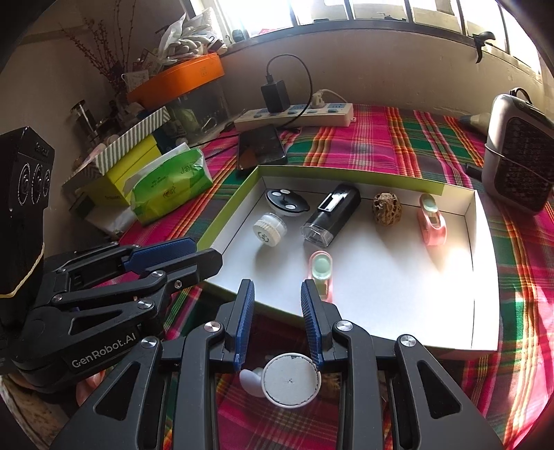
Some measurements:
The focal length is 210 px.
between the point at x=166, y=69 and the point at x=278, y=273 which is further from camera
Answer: point at x=166, y=69
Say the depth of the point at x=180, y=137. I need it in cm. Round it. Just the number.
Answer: 49
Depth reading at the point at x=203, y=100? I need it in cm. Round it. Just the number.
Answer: 46
